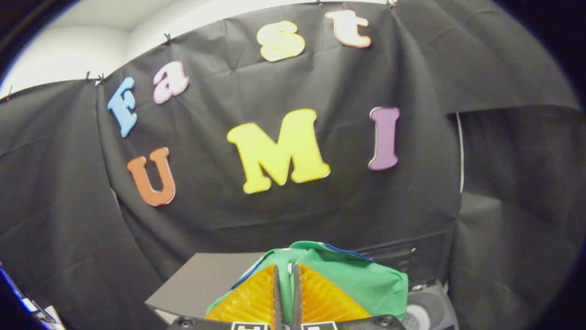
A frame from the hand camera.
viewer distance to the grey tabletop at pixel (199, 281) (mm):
416
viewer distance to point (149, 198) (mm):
878
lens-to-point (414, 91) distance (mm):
728
